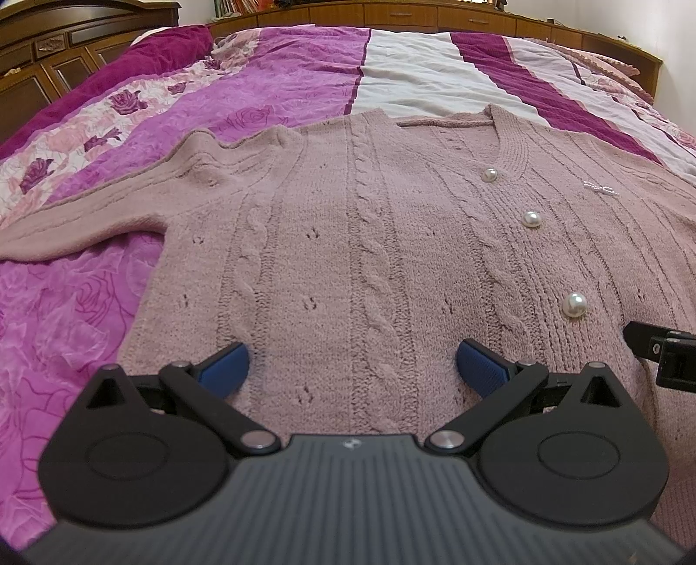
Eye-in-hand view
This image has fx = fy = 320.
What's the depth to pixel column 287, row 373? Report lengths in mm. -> ~140 mm.
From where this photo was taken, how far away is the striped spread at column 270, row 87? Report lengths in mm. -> ~576 mm.
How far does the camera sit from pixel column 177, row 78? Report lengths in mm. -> ~834 mm.
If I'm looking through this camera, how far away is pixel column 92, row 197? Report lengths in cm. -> ~27.5 cm.
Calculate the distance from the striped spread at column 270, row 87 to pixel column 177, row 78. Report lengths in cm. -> ~55.8 cm.
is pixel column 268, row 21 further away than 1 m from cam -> Yes.
